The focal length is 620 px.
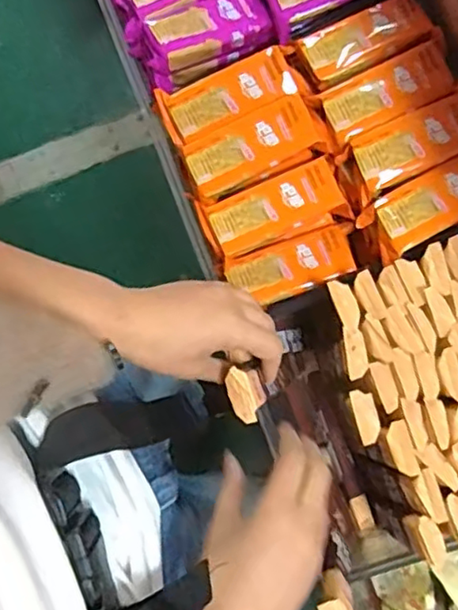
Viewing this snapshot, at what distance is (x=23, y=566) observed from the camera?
1.024 ft

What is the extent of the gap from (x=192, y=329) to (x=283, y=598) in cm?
18.9

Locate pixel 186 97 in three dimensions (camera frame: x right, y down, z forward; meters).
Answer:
(-0.038, -0.187, 0.554)

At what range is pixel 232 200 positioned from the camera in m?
0.55

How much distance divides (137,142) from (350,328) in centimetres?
99.4

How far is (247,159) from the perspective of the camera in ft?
1.76

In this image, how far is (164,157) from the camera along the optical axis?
62.4cm

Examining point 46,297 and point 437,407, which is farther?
point 437,407

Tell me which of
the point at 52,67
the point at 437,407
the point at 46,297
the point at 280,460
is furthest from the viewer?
the point at 52,67

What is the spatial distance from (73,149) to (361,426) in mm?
1083

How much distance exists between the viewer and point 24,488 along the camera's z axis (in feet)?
1.07

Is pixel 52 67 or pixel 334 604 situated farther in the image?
pixel 52 67

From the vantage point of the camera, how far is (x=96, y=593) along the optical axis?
34.2cm

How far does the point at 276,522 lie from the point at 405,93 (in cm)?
36.1

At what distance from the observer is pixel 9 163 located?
1.40m

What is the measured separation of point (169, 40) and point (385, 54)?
19.4 cm

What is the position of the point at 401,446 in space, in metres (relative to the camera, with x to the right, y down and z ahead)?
(0.138, 0.113, 0.498)

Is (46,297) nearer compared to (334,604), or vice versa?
(46,297)

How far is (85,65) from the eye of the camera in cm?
138.1

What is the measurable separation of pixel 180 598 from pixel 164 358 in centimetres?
15.6

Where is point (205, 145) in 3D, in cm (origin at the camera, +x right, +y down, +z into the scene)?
(-2.1, -14.1, 54.4)

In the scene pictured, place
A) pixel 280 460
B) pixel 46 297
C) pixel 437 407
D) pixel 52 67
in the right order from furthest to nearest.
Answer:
pixel 52 67, pixel 437 407, pixel 280 460, pixel 46 297

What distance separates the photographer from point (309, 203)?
1.747 ft
